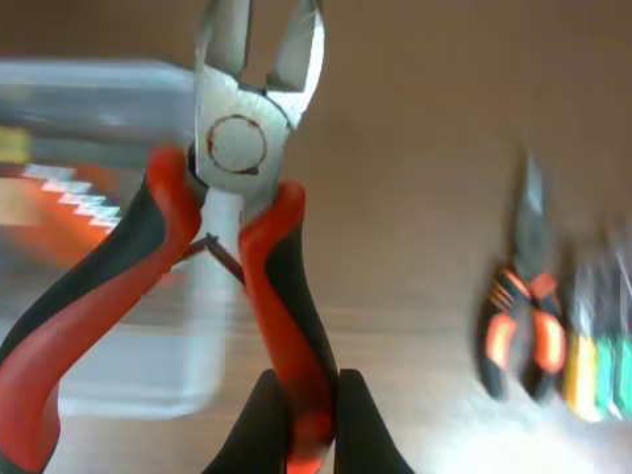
[INFO] lens-to-spot at (432,342) distance (mm): 303
[INFO] the container @ (20,79) camera range (mm): 292
[INFO] the spot at (98,296) observed depth (mm): 84
[INFO] depth reading for the spot at (412,278) (mm): 297
[INFO] farther from viewpoint the spot at (589,119) vs the spot at (398,440): spot at (398,440)
[INFO] distance camera to the spot at (241,346) (mm): 312
